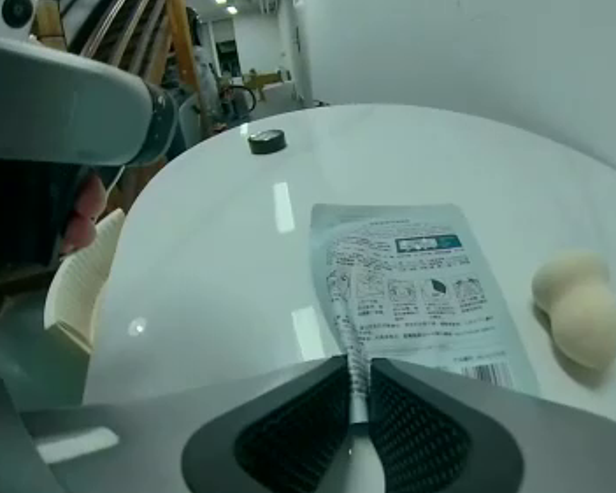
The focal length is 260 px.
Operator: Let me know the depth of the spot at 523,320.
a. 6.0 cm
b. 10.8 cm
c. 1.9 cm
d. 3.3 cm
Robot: b
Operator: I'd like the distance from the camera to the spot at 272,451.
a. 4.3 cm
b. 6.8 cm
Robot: b
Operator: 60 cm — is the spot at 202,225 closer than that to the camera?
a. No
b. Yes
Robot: b
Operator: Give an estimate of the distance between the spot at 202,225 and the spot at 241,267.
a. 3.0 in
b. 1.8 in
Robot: a
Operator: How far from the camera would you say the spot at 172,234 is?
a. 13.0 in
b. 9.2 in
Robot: b
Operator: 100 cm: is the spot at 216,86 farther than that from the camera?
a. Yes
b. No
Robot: a
